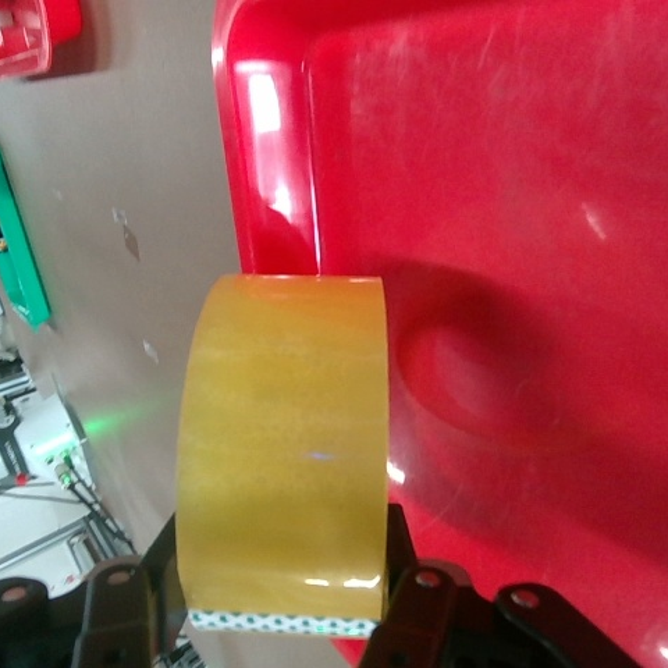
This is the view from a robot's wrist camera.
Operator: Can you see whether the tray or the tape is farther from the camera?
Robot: the tray
